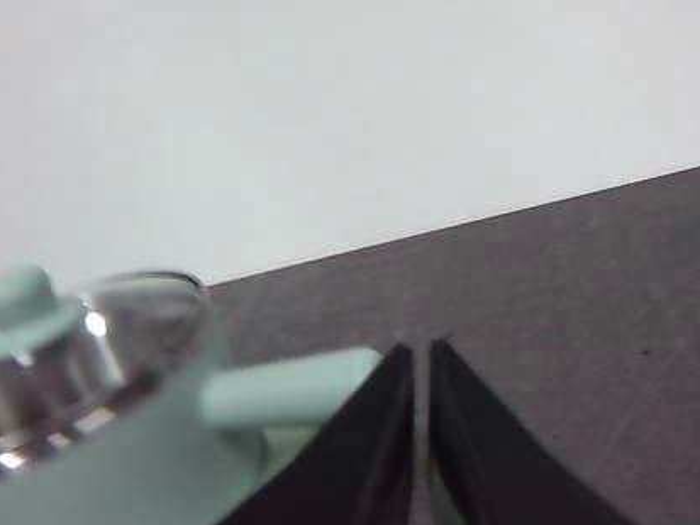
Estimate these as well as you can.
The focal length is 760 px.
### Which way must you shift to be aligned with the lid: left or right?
left

